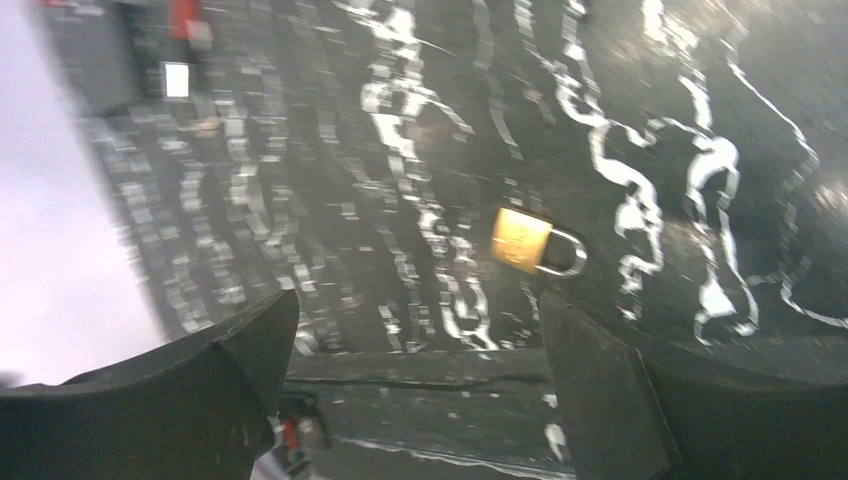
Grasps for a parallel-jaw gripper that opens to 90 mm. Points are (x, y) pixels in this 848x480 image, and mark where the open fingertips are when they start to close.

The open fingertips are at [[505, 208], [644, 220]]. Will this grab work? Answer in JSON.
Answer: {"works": false, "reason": "slips"}

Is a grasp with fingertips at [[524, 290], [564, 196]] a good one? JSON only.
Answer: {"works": true}

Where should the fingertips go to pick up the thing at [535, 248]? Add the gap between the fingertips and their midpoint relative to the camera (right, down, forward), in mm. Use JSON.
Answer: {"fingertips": [[523, 279], [526, 197]], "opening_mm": 56, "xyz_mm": [65, -3, 282]}

